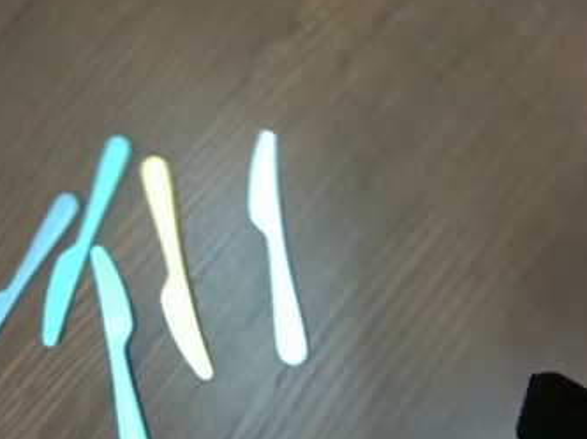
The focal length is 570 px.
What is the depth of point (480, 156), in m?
0.416
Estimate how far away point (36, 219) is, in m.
0.469
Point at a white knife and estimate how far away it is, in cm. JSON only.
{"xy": [267, 215], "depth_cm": 43.2}
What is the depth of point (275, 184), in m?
0.436
